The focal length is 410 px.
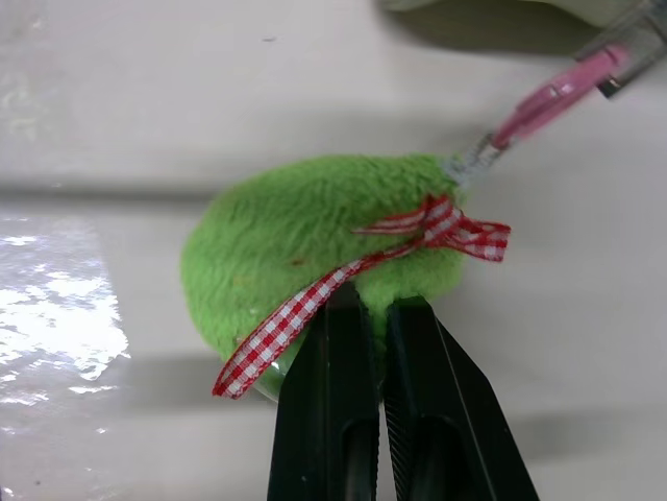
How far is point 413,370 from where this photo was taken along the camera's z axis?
0.218ft

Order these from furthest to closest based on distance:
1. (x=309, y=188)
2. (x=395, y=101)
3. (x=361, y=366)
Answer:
1. (x=395, y=101)
2. (x=309, y=188)
3. (x=361, y=366)

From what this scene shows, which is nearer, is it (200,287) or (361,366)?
(361,366)

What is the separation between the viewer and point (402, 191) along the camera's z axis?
0.298 feet

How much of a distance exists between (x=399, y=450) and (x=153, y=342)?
63mm

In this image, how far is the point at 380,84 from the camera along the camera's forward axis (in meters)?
0.107

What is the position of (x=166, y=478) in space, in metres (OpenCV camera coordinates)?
(-0.040, 0.057, 0.102)

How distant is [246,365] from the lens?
8.1 centimetres

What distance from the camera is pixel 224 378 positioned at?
83 mm

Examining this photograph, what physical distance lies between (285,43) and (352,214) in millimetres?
52

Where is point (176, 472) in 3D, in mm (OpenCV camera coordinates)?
(-37, 56, 102)

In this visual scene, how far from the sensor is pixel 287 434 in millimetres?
61

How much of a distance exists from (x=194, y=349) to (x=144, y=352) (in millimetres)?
12

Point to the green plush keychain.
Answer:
(312, 252)

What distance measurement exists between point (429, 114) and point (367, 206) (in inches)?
1.58

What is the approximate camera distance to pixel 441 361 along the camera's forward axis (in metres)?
0.070

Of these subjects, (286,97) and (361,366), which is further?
(286,97)

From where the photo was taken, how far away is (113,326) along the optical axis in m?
0.098
